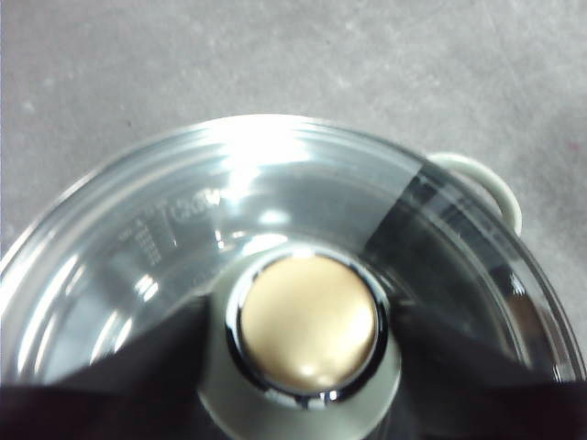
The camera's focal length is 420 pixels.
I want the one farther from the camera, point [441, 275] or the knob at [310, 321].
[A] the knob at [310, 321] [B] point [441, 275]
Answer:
B
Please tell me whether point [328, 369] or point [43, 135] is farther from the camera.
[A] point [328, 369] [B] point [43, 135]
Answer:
B
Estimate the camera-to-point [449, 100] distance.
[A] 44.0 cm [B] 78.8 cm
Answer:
A
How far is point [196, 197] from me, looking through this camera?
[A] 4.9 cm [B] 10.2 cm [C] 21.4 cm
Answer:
C
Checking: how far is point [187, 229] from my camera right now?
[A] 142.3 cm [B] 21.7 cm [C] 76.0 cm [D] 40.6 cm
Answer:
B
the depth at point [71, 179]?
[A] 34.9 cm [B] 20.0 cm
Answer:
A
